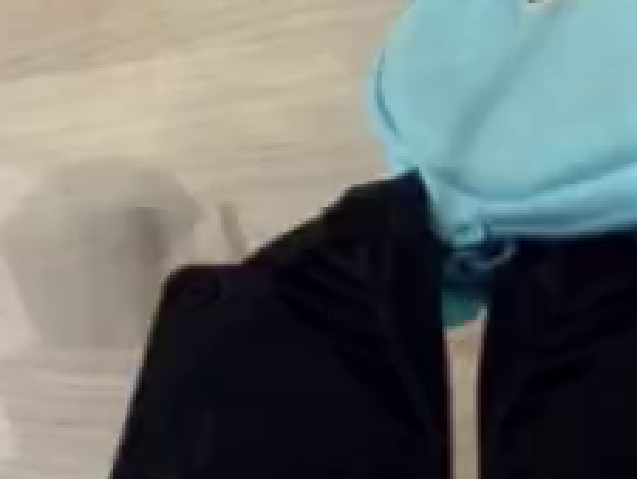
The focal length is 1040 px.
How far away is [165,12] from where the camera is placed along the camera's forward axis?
0.31 metres

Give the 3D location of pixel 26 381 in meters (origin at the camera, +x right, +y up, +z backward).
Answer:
(-0.098, -0.048, -0.378)

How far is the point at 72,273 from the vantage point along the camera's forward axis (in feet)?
1.16

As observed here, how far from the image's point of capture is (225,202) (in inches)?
12.33

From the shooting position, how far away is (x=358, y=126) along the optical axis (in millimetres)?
282

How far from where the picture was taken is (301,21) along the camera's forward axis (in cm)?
28.4

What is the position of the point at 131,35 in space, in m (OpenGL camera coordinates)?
(-0.056, 0.062, -0.319)

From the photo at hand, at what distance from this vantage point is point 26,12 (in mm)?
341

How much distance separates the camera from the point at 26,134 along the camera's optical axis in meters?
0.35

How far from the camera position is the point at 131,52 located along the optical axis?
0.32 m

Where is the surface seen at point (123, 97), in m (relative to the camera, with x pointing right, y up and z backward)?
(-0.059, 0.044, -0.327)

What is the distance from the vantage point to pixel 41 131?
34.9 cm

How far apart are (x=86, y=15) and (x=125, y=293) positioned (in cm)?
8.8
